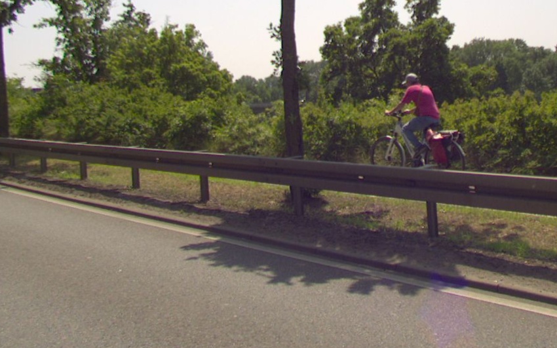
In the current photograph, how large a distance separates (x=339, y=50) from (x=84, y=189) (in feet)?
34.7

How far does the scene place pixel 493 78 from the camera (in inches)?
725

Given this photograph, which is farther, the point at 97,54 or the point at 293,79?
the point at 97,54

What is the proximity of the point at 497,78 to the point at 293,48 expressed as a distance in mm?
11761

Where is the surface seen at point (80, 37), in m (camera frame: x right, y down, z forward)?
(-8.76, -5.98, 30.03)

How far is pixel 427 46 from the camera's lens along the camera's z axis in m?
20.0

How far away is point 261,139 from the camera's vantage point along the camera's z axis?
14977 mm

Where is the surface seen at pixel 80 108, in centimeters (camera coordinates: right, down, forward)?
(-762, -255, 2650)

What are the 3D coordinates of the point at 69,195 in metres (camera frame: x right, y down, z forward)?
(-3.30, 0.30, 11.03)

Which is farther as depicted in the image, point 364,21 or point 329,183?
point 364,21

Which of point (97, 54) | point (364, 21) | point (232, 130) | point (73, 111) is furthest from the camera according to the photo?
point (97, 54)

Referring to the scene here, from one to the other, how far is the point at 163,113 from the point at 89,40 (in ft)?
44.1

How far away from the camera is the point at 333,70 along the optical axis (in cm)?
2017

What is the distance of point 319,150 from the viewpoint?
41.8 ft

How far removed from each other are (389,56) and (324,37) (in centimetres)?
238

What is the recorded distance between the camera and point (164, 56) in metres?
24.4

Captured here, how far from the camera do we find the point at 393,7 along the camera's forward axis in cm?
2066

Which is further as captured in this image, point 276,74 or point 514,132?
point 514,132

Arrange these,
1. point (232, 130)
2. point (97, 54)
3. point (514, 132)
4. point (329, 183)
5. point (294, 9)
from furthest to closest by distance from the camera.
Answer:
point (97, 54)
point (232, 130)
point (514, 132)
point (294, 9)
point (329, 183)

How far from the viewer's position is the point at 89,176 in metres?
13.1

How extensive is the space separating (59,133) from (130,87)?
112 inches

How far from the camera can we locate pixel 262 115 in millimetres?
14927

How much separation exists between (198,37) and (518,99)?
1685 centimetres
